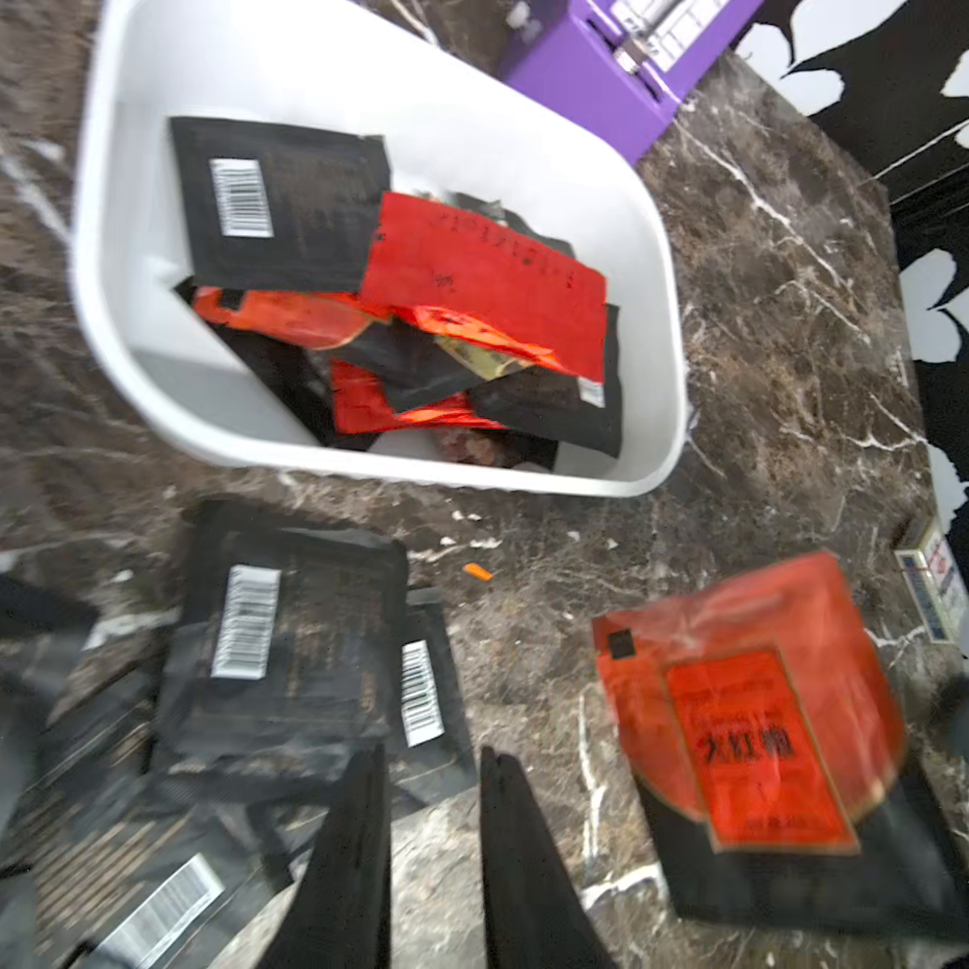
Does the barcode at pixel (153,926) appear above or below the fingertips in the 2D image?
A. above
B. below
B.
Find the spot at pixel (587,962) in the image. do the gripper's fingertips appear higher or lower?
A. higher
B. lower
A.
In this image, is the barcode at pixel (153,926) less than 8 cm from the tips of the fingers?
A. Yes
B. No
B.
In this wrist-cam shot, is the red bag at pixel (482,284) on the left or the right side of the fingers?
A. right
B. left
A.
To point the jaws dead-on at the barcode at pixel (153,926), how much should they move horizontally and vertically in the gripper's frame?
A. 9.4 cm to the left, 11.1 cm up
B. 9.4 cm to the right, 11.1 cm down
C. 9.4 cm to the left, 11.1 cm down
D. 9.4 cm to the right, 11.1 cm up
C.
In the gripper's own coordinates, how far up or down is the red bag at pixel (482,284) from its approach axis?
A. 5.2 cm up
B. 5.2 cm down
A.
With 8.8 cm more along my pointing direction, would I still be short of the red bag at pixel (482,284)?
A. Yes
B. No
A.
